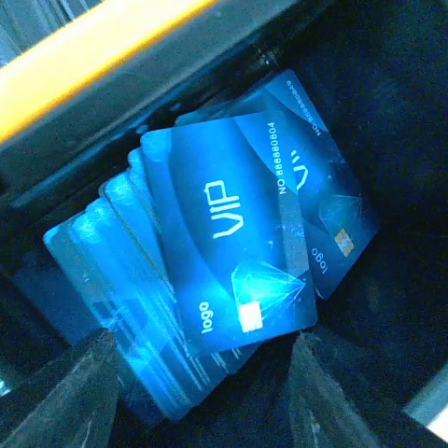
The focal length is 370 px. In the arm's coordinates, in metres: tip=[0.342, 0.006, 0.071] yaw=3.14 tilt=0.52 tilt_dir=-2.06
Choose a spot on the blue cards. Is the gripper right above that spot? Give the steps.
Blue cards: pixel (222, 272)
Where the gripper would land: (181, 308)
Offset right in the picture ≈ 0.015 m
Offset up in the picture ≈ 0.013 m
Picture right, in the arm's axes = (cos(yaw), sin(yaw)) = (cos(3.14), sin(3.14)) = (-1.000, 0.002)
Picture up, in the arm's axes = (-sin(yaw), cos(yaw)) = (-0.002, -1.000)
Move = offset right * picture right + offset up * picture up = 0.015 * (-1.000, 0.002) + 0.013 * (-0.002, -1.000) = (-0.015, -0.013) m
New position = tip + move = (0.342, 0.006) + (-0.015, -0.013) = (0.327, -0.007) m
Distance to move = sqrt((-0.015)^2 + (-0.013)^2) = 0.01985 m
Lined up (within 0.02 m)? 0.01985 < 0.02, so yes
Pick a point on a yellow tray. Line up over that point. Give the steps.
Yellow tray: pixel (45, 84)
Where the gripper would land: (181, 308)
Offset right in the picture ≈ -0.036 m
Offset up in the picture ≈ 0.061 m
Picture right, in the arm's axes = (cos(yaw), sin(yaw)) = (cos(3.14), sin(3.14)) = (-1.000, 0.002)
Picture up, in the arm's axes = (-sin(yaw), cos(yaw)) = (-0.002, -1.000)
Move = offset right * picture right + offset up * picture up = -0.036 * (-1.000, 0.002) + 0.061 * (-0.002, -1.000) = (0.036, -0.061) m
New position = tip + move = (0.342, 0.006) + (0.036, -0.061) = (0.378, -0.055) m
Distance to move = sqrt(0.036^2 + (-0.061)^2) = 0.071 m
Lined up to begin with (within 0.02 m)? 0.071 >= 0.02, so no
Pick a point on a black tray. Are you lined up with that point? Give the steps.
Black tray: pixel (427, 140)
Where the gripper would land: (181, 308)
Offset right in the picture ≈ 0.083 m
Offset up in the picture ≈ 0.060 m
Picture right, in the arm's axes = (cos(yaw), sin(yaw)) = (cos(3.14), sin(3.14)) = (-1.000, 0.002)
Picture up, in the arm's axes = (-sin(yaw), cos(yaw)) = (-0.002, -1.000)
Move = offset right * picture right + offset up * picture up = 0.083 * (-1.000, 0.002) + 0.060 * (-0.002, -1.000) = (-0.083, -0.060) m
New position = tip + move = (0.342, 0.006) + (-0.083, -0.060) = (0.259, -0.054) m
Distance to move = sqrt((-0.083)^2 + (-0.060)^2) = 0.102 m
Lined up (within 0.02 m)? 0.102 >= 0.02, so no
